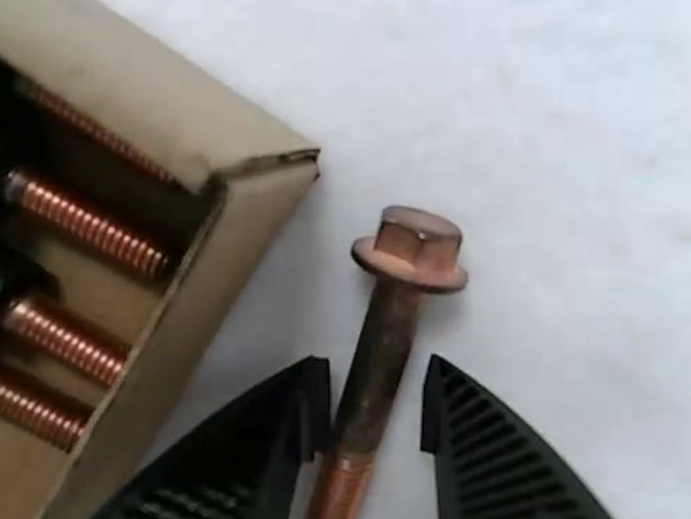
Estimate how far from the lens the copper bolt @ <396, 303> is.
Approximately 126mm.
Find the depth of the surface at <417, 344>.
That's 138mm.
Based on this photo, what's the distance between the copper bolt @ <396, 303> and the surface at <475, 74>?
49mm
